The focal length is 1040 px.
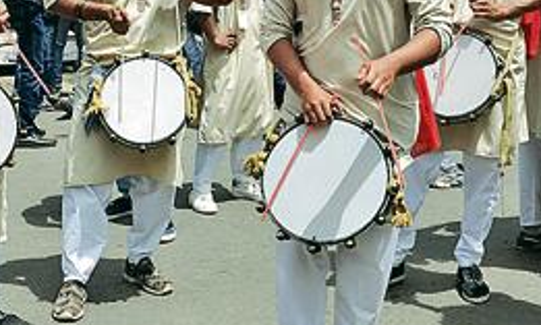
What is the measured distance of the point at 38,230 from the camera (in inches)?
245

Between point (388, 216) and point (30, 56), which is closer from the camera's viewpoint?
point (388, 216)

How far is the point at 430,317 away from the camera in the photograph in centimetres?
492

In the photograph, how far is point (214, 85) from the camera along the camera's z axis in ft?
23.0

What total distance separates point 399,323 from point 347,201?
52.4 inches

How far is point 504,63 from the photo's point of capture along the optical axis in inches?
210

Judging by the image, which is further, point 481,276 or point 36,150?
point 36,150

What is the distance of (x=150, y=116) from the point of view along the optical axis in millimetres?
4912

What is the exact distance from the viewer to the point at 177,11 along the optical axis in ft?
17.0

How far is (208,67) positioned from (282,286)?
10.9ft

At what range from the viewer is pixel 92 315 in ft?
16.0

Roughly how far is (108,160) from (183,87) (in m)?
0.50

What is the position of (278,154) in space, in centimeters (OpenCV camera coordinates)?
(3, -3, 377)

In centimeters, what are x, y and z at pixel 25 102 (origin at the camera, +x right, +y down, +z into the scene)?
(-206, -51, 872)

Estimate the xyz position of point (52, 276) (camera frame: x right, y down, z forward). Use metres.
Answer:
(-1.13, 0.59, 5.45)

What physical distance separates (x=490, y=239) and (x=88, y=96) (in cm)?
258

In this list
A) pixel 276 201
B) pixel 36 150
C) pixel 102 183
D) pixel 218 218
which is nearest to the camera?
pixel 276 201

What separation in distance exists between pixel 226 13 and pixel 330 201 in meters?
3.71

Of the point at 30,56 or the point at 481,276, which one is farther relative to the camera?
the point at 30,56

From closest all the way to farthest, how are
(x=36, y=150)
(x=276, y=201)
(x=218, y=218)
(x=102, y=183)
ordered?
(x=276, y=201) < (x=102, y=183) < (x=218, y=218) < (x=36, y=150)

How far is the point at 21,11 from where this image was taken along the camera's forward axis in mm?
9311

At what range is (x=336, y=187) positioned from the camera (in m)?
3.70

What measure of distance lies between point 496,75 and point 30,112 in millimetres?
4654
